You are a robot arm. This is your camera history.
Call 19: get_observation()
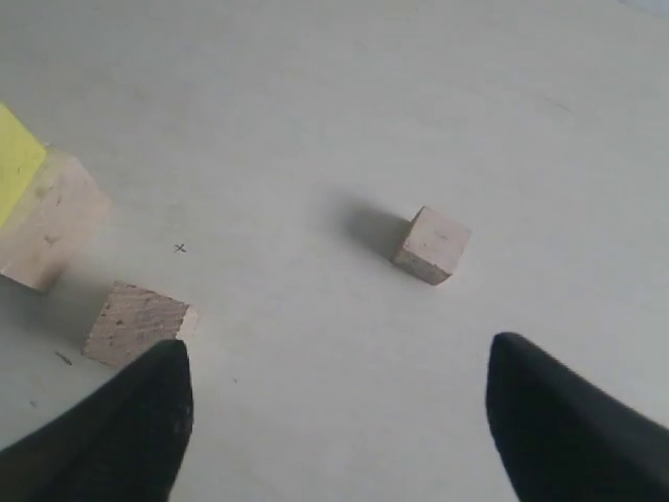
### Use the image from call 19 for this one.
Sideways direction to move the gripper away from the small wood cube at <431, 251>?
left

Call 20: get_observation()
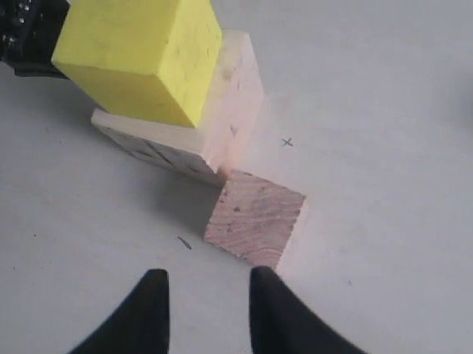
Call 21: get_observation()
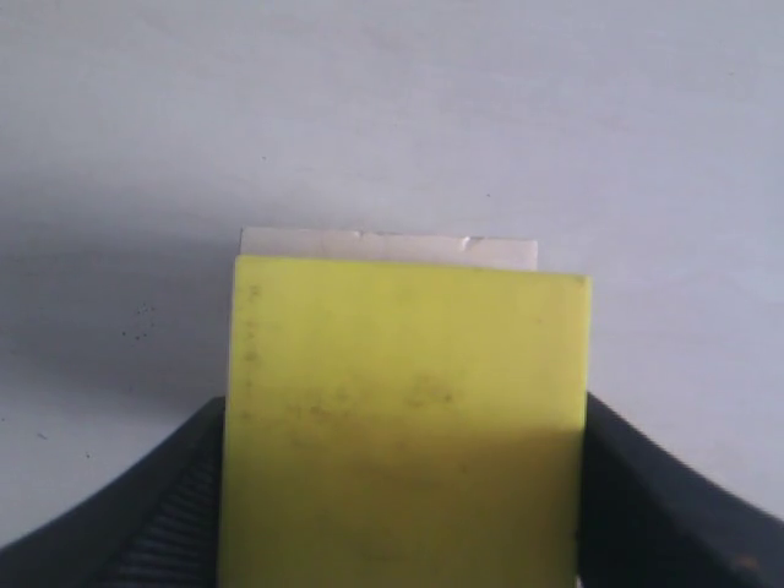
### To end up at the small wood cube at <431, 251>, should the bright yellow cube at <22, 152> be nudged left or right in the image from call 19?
right

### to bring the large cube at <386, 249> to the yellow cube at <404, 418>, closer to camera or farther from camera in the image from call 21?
closer

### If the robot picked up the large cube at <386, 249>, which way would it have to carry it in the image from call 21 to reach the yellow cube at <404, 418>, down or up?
down

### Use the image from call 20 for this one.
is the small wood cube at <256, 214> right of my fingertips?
yes

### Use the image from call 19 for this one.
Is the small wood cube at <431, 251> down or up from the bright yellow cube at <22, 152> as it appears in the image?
down

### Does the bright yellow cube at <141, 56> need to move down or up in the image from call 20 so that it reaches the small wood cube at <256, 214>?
down

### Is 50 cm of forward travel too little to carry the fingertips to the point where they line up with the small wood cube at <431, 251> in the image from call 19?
no

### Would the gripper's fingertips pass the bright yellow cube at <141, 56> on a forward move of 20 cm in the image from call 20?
yes

